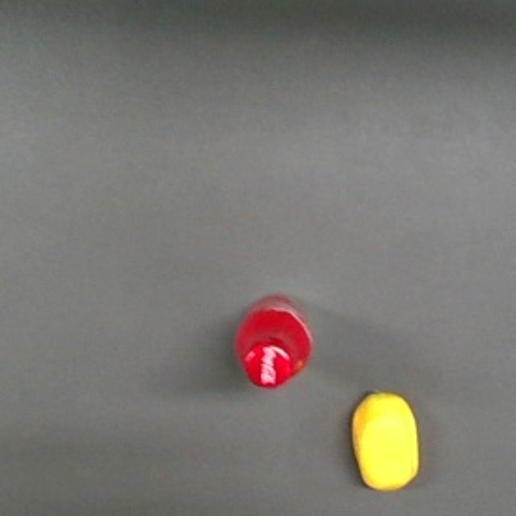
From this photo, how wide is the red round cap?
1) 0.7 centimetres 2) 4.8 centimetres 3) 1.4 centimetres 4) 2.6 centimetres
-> 4)
